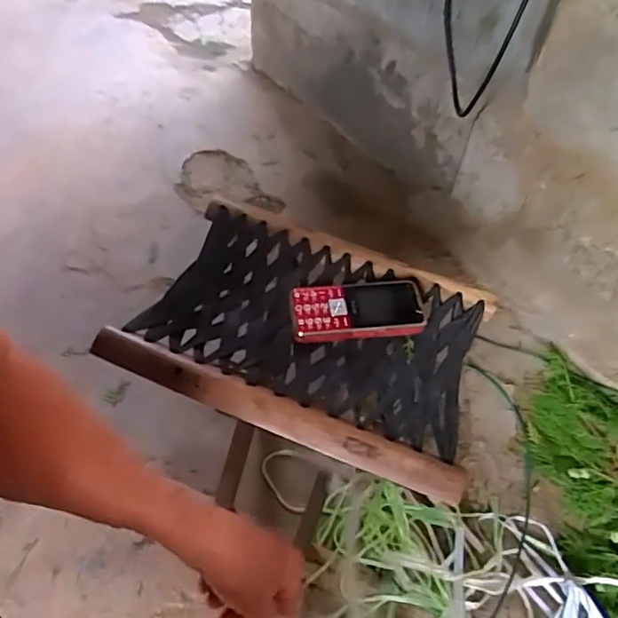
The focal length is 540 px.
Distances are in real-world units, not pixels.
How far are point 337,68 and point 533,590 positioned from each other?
1076mm

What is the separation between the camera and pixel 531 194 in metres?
0.91

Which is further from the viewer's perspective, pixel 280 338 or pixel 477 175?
pixel 477 175

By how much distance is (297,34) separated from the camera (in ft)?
4.27

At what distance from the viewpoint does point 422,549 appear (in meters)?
0.66

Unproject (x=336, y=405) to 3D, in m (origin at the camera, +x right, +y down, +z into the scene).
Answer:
(0.022, 0.078, 0.439)

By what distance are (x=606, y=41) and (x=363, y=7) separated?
1.957 feet

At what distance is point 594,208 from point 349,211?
474 mm

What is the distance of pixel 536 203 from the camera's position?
0.91 m

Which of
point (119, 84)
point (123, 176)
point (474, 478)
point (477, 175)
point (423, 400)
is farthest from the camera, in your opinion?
point (119, 84)

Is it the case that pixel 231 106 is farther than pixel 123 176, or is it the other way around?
pixel 231 106

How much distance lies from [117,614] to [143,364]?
0.35m

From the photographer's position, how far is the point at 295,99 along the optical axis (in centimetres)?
137.8

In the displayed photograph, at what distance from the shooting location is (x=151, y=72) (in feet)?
4.67

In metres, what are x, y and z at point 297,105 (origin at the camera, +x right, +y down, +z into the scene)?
(-0.028, -0.517, 1.372)

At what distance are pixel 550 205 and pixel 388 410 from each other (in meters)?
0.61

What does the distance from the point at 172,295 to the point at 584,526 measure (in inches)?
24.30

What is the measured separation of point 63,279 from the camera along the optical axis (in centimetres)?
95.4

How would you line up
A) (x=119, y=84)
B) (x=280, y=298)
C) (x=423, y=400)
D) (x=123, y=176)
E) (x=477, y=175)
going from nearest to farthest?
(x=423, y=400), (x=280, y=298), (x=477, y=175), (x=123, y=176), (x=119, y=84)

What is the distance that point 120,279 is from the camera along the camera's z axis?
954 mm

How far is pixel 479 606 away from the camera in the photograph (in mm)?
619

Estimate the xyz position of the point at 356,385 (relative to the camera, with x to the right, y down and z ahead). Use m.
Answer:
(0.041, 0.066, 0.467)

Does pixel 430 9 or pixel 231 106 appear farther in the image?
pixel 231 106
